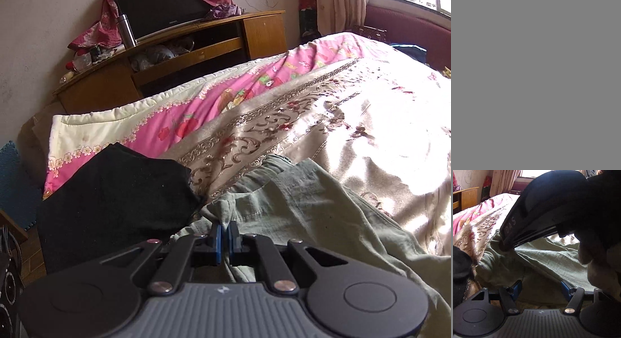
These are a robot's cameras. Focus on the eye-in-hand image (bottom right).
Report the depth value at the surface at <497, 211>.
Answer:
486 millimeters
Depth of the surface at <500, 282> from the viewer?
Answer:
150 millimeters
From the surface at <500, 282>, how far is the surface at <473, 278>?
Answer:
75 millimeters
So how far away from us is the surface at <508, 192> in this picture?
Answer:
1610 millimeters
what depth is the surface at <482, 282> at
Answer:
148 millimeters
